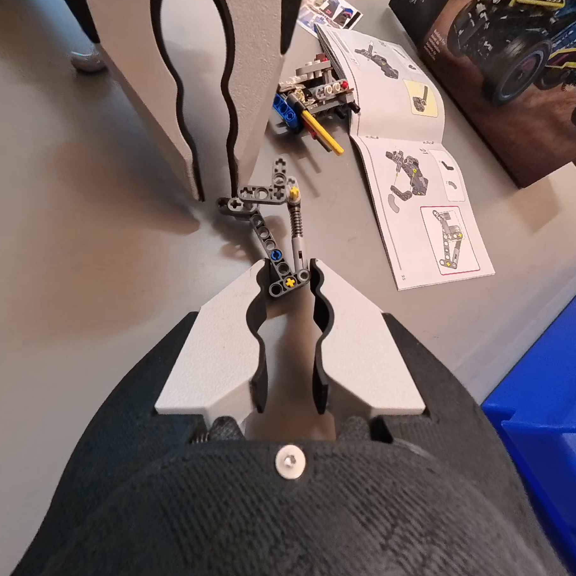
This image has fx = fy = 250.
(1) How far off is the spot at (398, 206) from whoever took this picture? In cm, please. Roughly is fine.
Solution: Approximately 20 cm
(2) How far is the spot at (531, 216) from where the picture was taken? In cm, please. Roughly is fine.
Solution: Approximately 25 cm
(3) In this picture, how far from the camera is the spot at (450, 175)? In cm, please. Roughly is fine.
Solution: Approximately 23 cm
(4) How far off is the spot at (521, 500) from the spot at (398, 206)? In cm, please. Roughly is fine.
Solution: Approximately 19 cm
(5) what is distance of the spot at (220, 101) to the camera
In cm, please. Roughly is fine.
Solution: Approximately 18 cm
